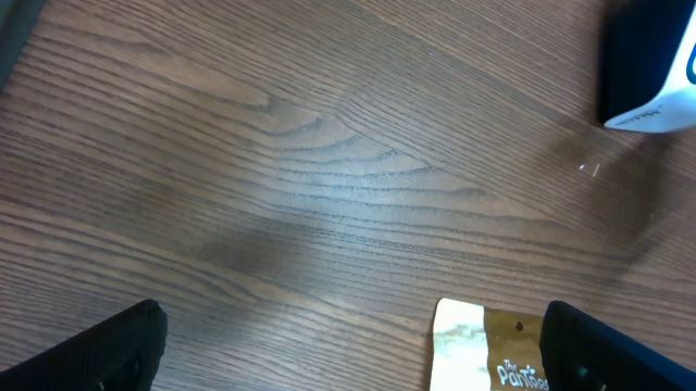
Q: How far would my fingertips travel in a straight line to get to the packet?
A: 0.227 m
